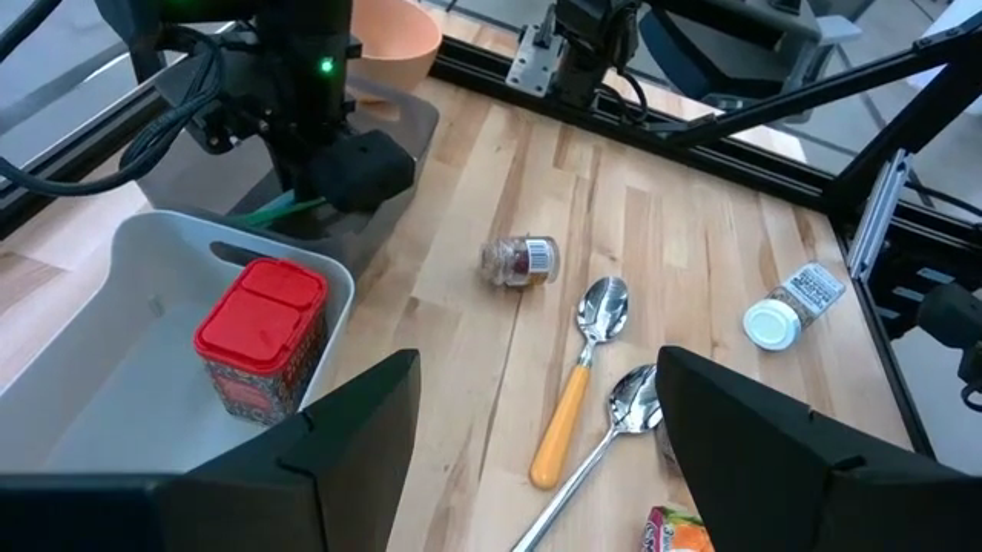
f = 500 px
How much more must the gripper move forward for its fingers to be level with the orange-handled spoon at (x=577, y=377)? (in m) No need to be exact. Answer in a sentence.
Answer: The forward distance from the fingertips along the gripper's pointing direction to the orange-handled spoon at (x=577, y=377) is 0.23 m.
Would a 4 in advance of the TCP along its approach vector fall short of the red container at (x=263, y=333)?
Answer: yes
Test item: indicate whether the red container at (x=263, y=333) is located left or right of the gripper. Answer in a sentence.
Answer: In the photo, the red container at (x=263, y=333) is found to the left of the gripper.
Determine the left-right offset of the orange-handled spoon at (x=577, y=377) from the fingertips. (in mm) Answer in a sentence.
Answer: The arm's lateral step to align the jaws with the orange-handled spoon at (x=577, y=377) is 51 mm right.
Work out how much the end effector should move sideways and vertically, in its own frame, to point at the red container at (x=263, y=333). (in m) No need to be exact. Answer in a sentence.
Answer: Aligning the claw with the red container at (x=263, y=333) in the end effector's frame takes 0.13 m left and 0.06 m down.
